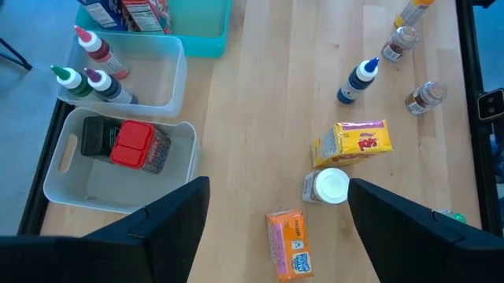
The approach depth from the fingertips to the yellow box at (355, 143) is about twenty centimetres.
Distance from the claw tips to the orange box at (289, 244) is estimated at twenty centimetres.
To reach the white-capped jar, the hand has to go right.
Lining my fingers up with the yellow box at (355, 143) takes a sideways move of eleven centimetres right.
